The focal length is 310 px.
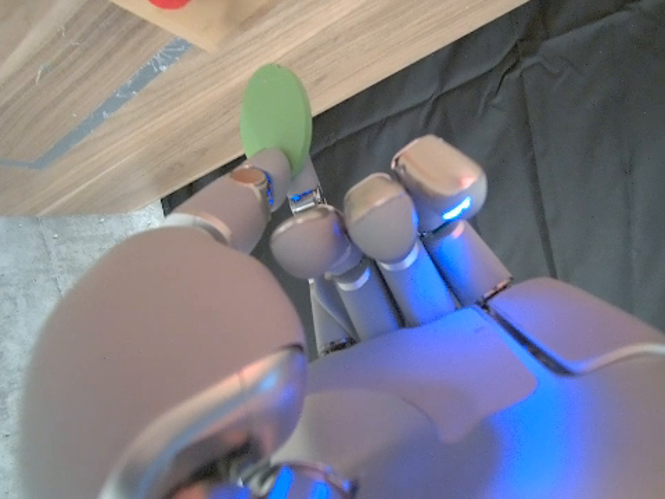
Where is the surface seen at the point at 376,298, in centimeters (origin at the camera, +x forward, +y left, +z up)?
(9.6, -1.4, -1.4)

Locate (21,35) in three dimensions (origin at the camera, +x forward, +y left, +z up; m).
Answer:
(0.262, 0.237, 0.151)

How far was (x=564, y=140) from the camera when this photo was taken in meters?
0.409

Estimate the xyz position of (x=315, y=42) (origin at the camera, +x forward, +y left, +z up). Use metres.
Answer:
(0.353, 0.018, 0.213)

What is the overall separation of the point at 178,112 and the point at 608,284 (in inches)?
25.21

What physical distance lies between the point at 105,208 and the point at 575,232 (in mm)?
841

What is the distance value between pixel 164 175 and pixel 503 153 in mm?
583

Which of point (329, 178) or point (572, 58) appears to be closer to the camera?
point (572, 58)

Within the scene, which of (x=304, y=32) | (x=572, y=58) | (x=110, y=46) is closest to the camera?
(x=110, y=46)

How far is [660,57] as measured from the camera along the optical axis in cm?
35.4

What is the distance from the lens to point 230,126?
0.492 meters

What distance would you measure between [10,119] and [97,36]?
0.519 feet

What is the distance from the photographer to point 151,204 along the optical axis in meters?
0.731

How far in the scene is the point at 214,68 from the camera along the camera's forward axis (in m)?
0.353

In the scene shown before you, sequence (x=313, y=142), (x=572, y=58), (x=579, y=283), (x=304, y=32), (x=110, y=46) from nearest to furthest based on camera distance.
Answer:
(x=110, y=46), (x=304, y=32), (x=572, y=58), (x=579, y=283), (x=313, y=142)

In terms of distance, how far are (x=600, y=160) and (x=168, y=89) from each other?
556mm

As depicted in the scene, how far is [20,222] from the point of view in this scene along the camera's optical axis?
22.23 inches

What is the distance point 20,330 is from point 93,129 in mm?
349

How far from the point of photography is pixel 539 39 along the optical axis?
1.304 ft

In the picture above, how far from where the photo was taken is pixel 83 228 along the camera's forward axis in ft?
2.091

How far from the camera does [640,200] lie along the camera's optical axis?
0.390 meters

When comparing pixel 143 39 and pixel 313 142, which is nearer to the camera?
pixel 143 39

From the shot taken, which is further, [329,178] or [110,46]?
[329,178]
